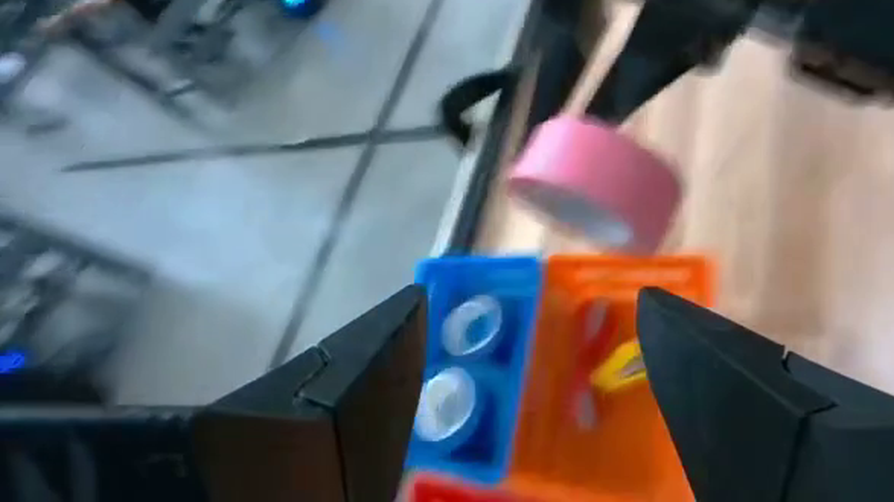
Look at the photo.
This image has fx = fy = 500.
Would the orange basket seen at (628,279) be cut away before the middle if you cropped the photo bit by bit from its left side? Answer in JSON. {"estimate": "no"}
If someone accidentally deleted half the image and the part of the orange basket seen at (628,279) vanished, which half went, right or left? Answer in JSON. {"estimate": "right"}
